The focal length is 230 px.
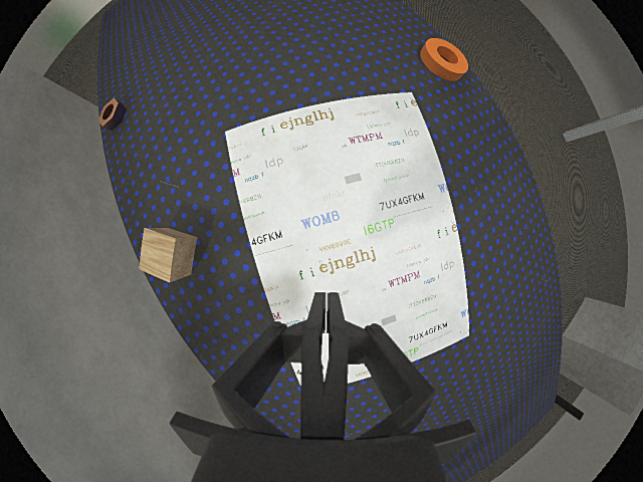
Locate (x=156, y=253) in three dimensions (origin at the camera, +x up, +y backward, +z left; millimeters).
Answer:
(-11, -164, 147)

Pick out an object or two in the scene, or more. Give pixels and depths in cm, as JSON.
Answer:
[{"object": "nut", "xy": [115, 115], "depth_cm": 17.5}, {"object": "cube", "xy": [167, 253], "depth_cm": 16.4}]

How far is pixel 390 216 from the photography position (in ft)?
0.69

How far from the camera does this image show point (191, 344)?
20.9 centimetres

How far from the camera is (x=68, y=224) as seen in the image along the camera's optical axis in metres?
0.28

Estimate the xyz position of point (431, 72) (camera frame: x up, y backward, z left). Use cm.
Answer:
(21.1, -20.4, -13.8)

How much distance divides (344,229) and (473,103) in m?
0.24

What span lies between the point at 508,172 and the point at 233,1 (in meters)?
0.48

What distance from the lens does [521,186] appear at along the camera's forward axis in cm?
21.4

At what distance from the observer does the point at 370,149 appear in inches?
8.10

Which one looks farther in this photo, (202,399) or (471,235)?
(202,399)

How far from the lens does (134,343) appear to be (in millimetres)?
342

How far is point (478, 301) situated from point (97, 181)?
3.005 ft

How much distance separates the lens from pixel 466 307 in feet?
0.71

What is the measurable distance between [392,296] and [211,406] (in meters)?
0.57

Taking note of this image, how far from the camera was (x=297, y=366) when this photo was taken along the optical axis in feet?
0.70

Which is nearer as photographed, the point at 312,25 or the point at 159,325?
the point at 312,25
